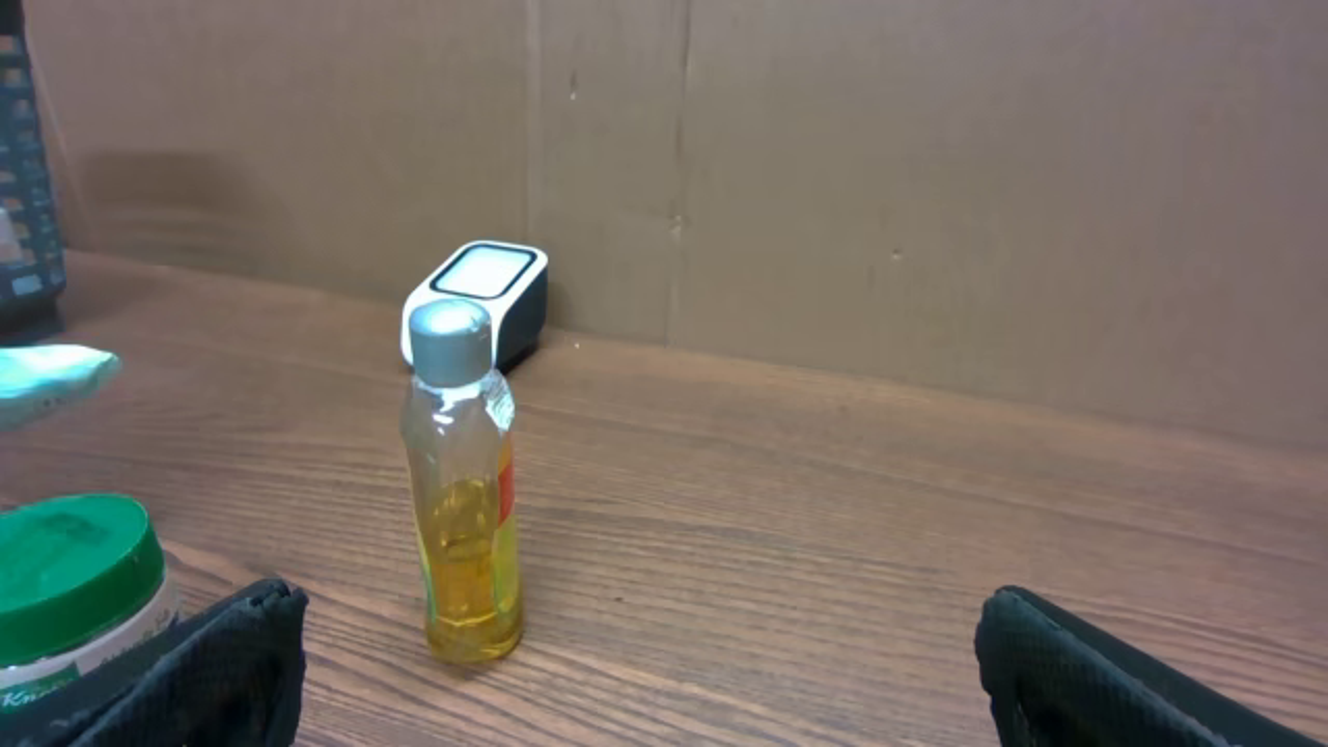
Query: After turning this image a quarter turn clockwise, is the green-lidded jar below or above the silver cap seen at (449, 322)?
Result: Above.
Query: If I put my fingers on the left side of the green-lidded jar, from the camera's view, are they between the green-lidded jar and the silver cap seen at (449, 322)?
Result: No.
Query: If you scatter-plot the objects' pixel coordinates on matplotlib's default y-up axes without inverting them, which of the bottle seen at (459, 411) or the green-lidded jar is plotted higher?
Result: The green-lidded jar.
